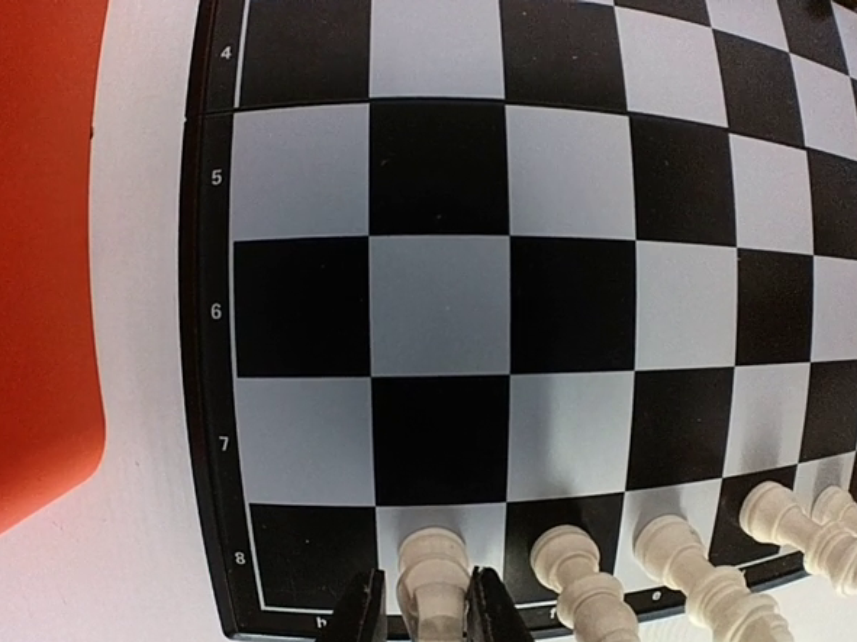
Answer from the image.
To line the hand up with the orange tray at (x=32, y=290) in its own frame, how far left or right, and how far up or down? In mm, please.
The gripper should go 95 millimeters left and 58 millimeters up.
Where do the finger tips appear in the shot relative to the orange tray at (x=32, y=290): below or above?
In the shot, the finger tips are below the orange tray at (x=32, y=290).
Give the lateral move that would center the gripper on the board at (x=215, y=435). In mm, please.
50 millimeters left, approximately.
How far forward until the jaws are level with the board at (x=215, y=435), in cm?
Something like 2.8 centimeters.
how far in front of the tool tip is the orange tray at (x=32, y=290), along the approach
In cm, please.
2.8 centimeters more.
